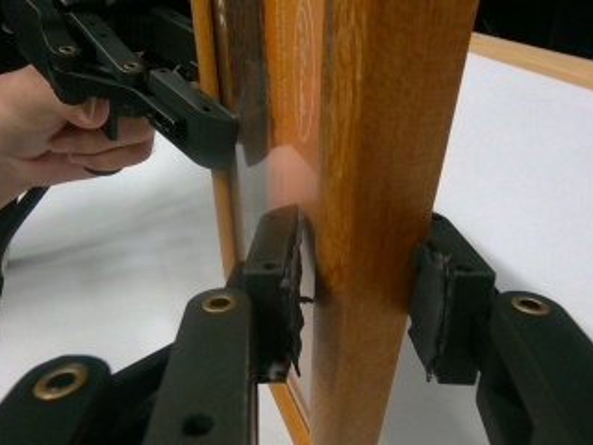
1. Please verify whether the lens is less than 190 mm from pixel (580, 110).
Nope.
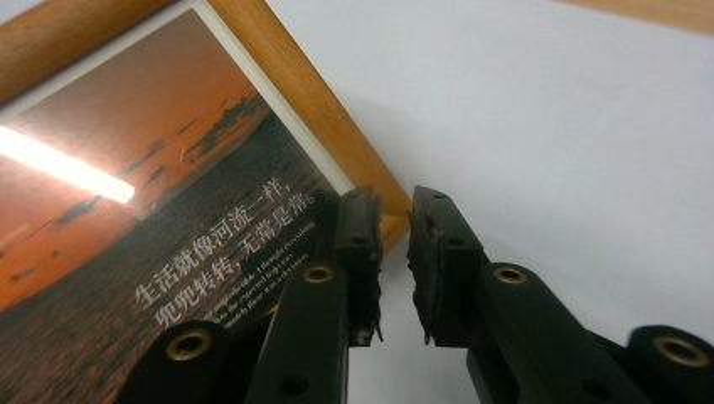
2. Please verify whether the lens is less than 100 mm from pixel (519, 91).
Nope.
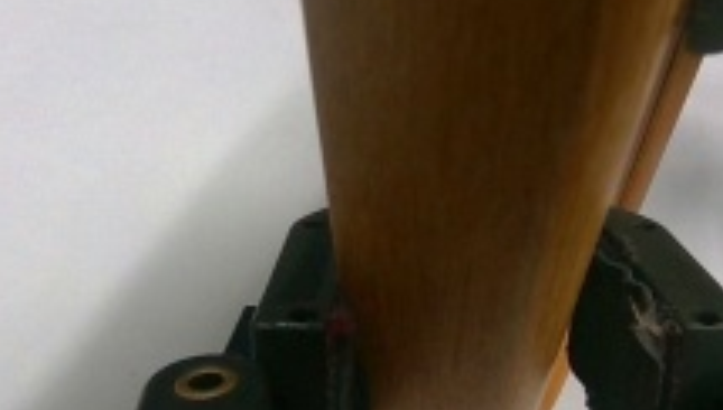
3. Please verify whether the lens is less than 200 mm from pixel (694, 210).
Nope.
